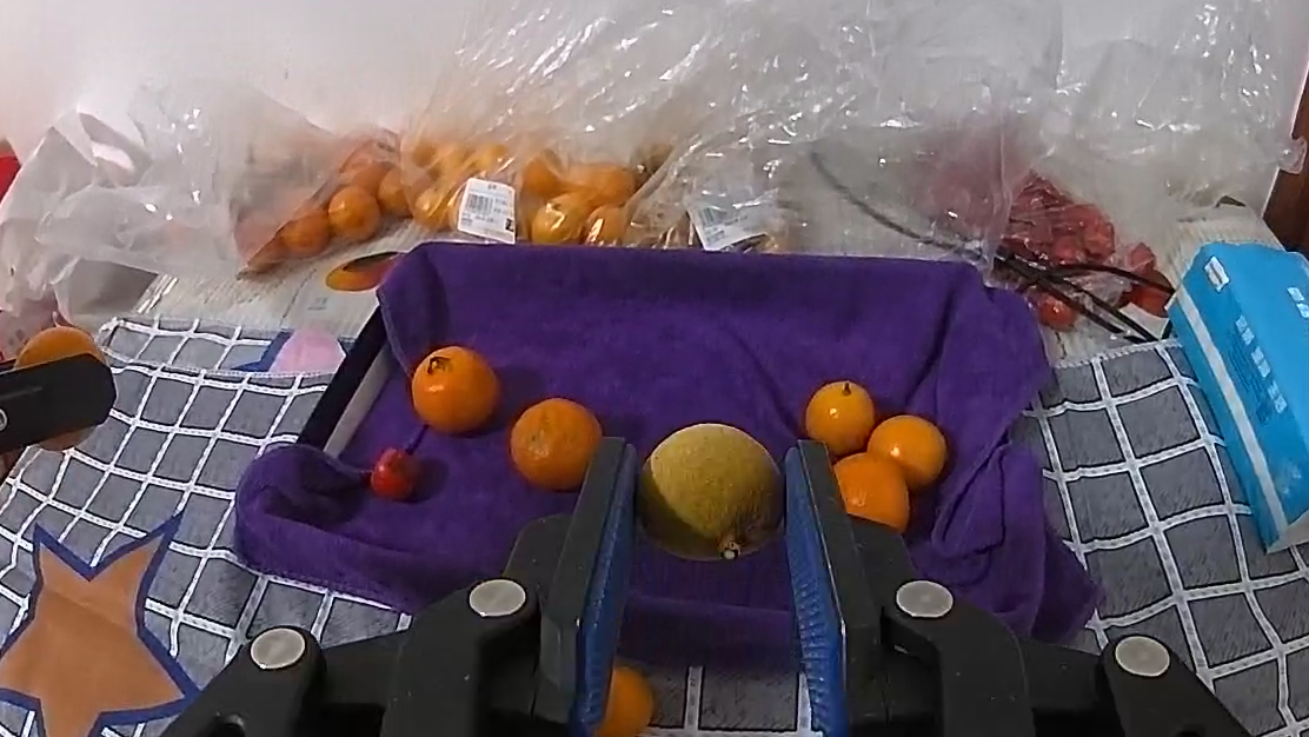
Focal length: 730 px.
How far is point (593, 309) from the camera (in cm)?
40.4
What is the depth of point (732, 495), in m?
0.113
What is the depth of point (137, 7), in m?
0.476
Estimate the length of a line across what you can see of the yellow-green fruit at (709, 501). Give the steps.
True span ≈ 2.3 cm
Opposite edges: (709, 423), (709, 558)
Apparent span = 558 − 423 = 135 px
